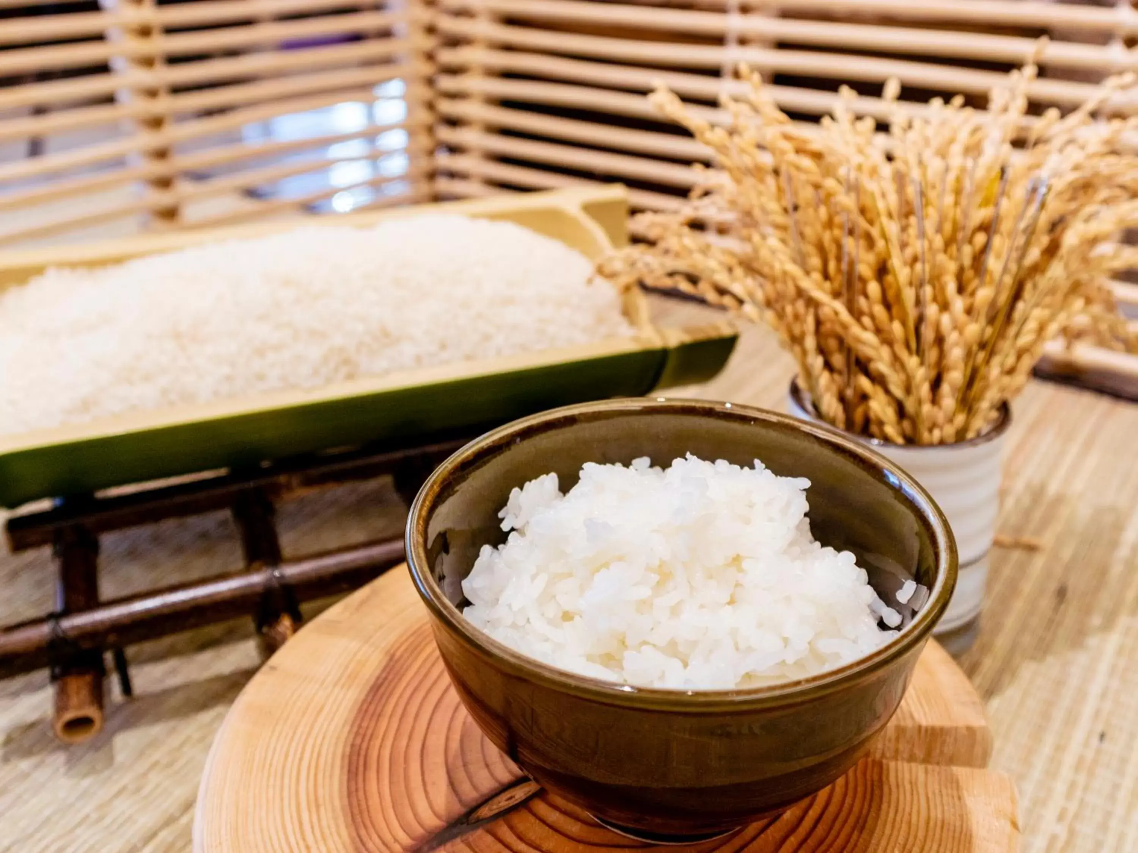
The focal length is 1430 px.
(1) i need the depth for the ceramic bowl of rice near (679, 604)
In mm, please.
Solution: 316 mm.
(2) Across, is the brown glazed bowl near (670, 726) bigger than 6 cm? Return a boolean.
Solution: True
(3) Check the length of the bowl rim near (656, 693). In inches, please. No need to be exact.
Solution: 5 in.
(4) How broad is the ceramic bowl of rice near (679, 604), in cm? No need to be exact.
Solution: 12 cm.
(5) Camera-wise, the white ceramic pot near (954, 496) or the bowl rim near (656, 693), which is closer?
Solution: The bowl rim.
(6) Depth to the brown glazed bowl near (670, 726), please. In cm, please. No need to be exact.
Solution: 28 cm.
